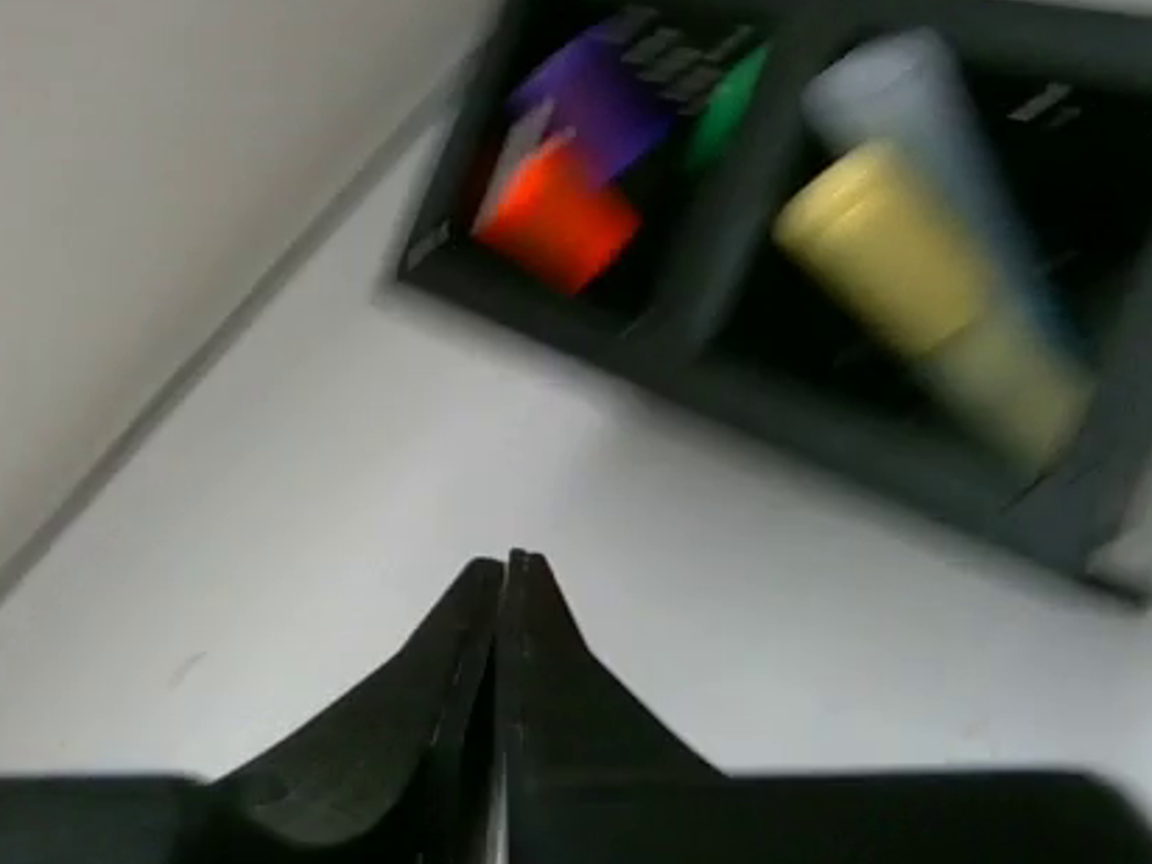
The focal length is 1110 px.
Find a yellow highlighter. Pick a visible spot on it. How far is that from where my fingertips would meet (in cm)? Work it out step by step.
Where the fingertips would meet: pixel (508, 579), depth ≈ 14.9 cm
Yellow highlighter: pixel (873, 239), depth ≈ 22.7 cm
Forward = object depth − fingertip depth = 22.7 − 14.9 = 7.8 cm
Right of the fingertips ≈ 7.2 cm
Down from the fingertips ≈ -6.0 cm
Straight-line distance = √(forward² + right² + down²) = √(7.8² + 7.2² + (-6.0)²) = 12.2 cm
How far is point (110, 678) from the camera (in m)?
0.553
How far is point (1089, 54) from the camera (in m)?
0.203
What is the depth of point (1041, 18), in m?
0.209
